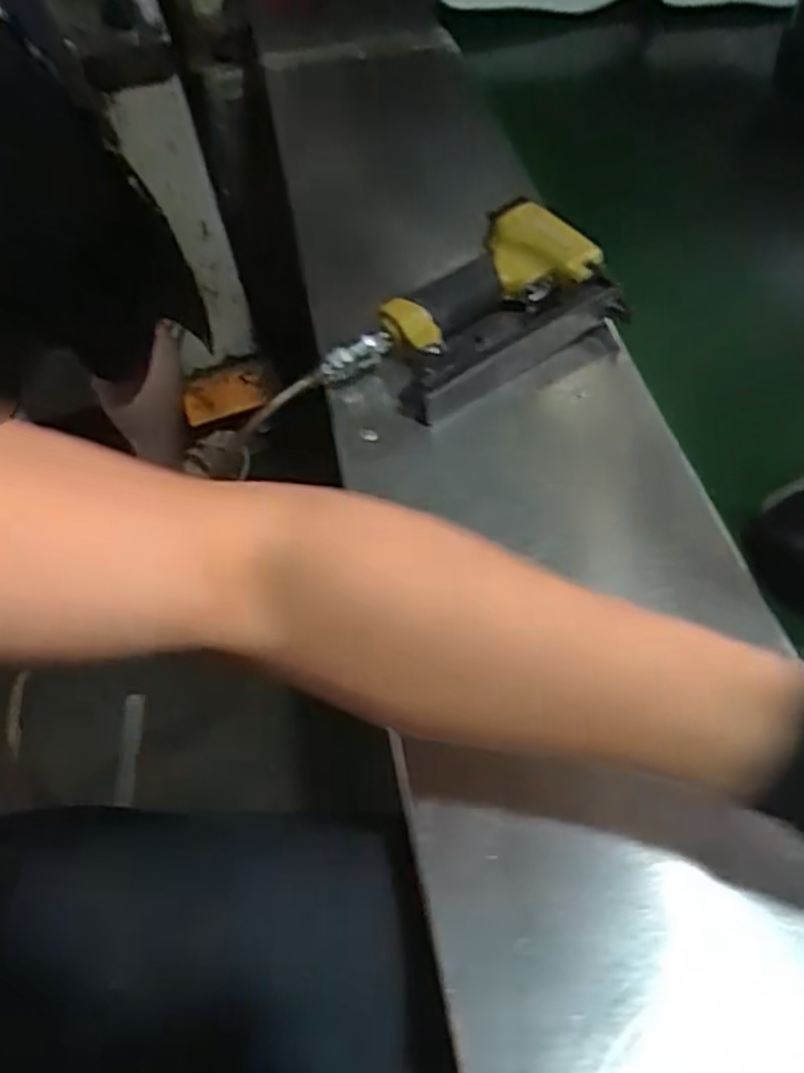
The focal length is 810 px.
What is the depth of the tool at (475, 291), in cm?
60.6
